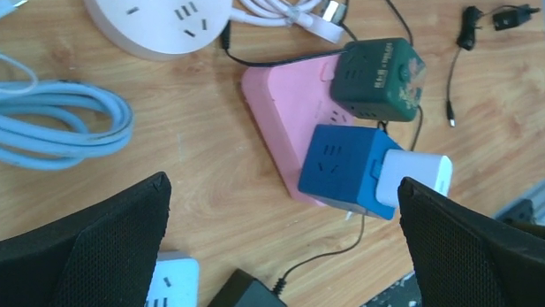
Would the horizontal pixel coordinate of the centre be smaller than that of the white power strip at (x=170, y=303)? no
In a top-to-bottom list of what's in the photo, would the white power strip be placed after the green charger plug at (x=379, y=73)? yes
From the camera's view, to catch the green charger plug before it topples sideways into the white power strip, put the support on its right or left side? left
Would a small rightward shift of the gripper, as seen by the wrist camera, take it away from or toward the green charger plug? toward
